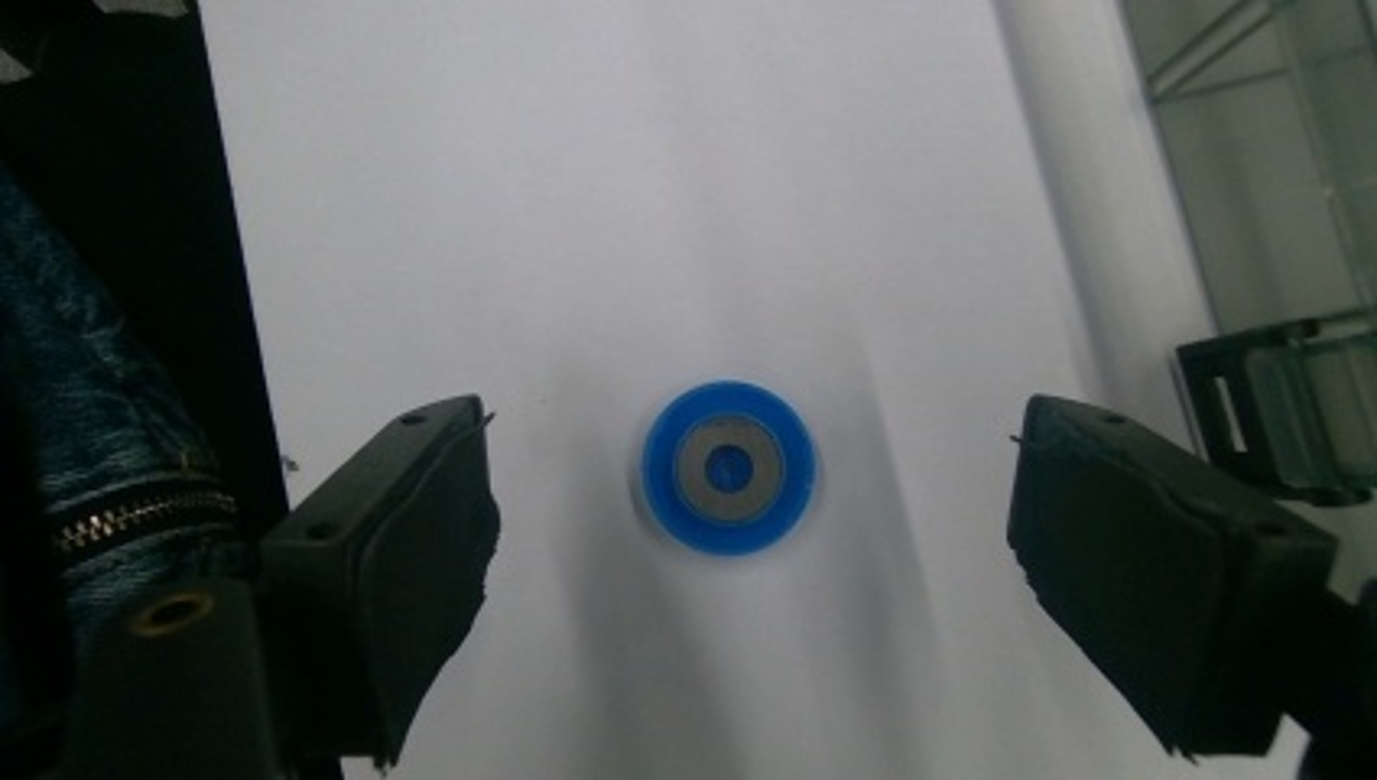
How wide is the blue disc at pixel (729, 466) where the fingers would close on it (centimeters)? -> 2.9
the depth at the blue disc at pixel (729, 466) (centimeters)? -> 12.1
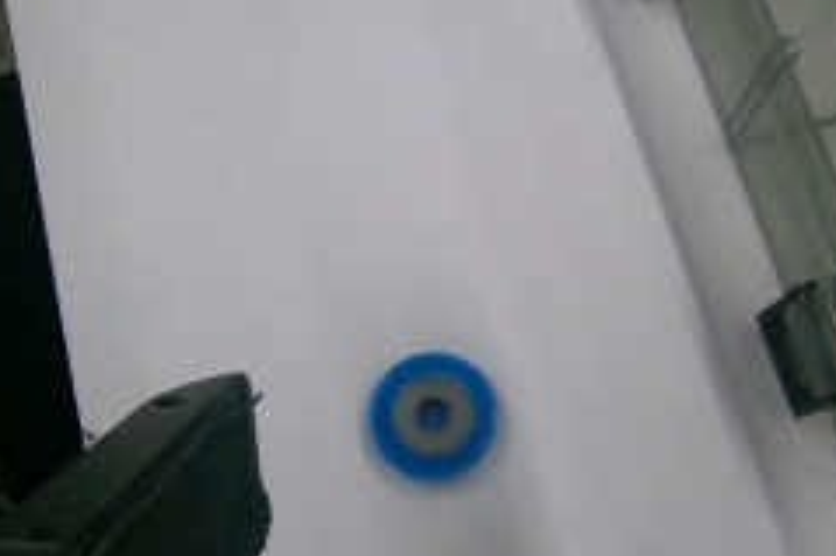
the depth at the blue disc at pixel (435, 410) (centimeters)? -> 17.4
